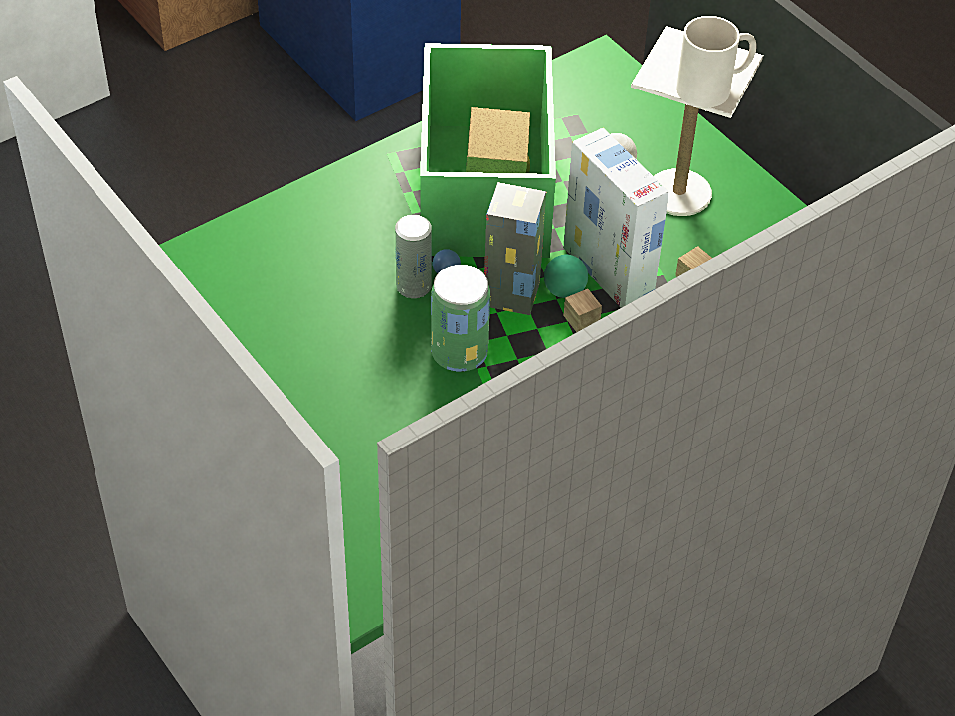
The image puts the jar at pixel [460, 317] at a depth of 253 centimetres.
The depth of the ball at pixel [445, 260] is 271 centimetres.
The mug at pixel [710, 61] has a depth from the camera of 255 centimetres.
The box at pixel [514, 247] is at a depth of 259 centimetres.
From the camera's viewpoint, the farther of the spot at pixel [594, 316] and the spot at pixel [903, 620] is the spot at pixel [903, 620].
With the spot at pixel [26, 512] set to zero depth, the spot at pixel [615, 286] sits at -85 centimetres.
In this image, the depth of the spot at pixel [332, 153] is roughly 422 centimetres.
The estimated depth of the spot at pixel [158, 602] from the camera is 312 centimetres.
